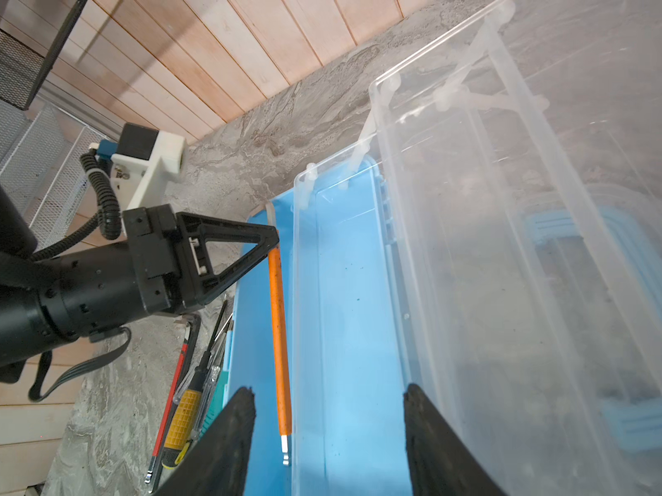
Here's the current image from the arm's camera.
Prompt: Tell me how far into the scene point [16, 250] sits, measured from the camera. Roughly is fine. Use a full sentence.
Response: Point [16, 250] appears at a camera distance of 157 millimeters.

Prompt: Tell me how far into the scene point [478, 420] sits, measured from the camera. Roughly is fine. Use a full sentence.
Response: Point [478, 420] appears at a camera distance of 187 millimeters.

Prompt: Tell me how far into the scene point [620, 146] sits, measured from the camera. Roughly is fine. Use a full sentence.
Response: Point [620, 146] appears at a camera distance of 194 millimeters.

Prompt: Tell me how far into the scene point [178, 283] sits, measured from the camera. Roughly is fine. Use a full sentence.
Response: Point [178, 283] appears at a camera distance of 192 millimeters.

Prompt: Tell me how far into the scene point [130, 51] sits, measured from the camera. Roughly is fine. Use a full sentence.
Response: Point [130, 51] appears at a camera distance of 516 millimeters.

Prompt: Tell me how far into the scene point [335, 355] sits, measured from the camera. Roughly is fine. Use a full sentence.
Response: Point [335, 355] appears at a camera distance of 259 millimeters.

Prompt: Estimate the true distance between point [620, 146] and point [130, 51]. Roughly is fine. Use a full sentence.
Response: The estimated distance from point [130, 51] to point [620, 146] is 725 millimeters.

